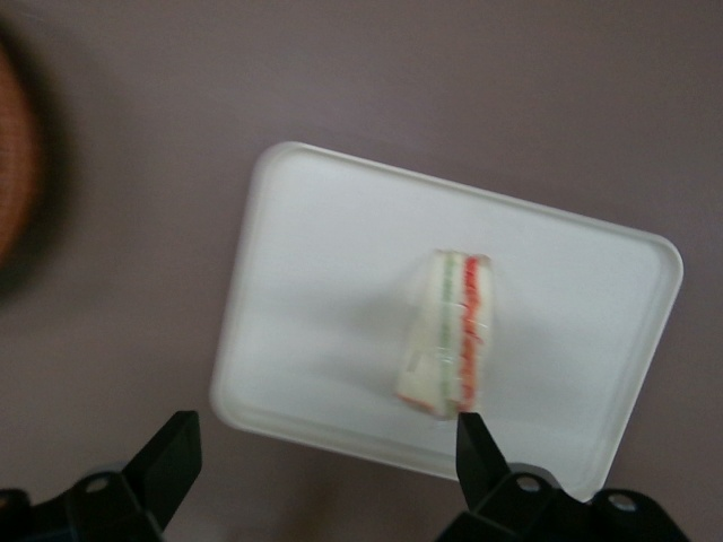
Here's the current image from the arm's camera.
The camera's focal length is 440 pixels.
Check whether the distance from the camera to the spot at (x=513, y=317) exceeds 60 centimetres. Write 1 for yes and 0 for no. 0
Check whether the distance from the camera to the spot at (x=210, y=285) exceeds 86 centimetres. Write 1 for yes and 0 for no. 0
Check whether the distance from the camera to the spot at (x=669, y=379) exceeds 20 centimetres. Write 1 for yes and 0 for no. 1
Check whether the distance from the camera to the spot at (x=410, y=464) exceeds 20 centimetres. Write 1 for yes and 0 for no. 1
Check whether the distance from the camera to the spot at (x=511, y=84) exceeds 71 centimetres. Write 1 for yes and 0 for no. 0
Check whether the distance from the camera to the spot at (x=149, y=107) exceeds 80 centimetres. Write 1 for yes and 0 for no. 0
